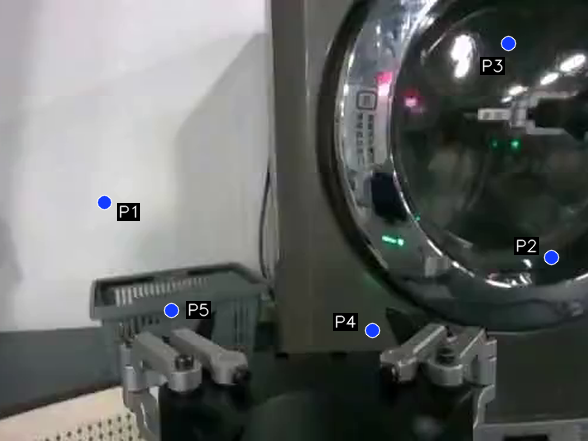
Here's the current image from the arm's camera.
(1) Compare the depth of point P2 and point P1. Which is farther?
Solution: point P1
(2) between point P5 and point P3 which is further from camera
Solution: point P5
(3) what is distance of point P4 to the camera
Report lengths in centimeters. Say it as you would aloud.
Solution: fifty-six centimetres
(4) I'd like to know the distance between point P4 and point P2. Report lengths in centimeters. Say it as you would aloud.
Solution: twenty-eight centimetres
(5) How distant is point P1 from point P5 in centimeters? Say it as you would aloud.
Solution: forty-one centimetres
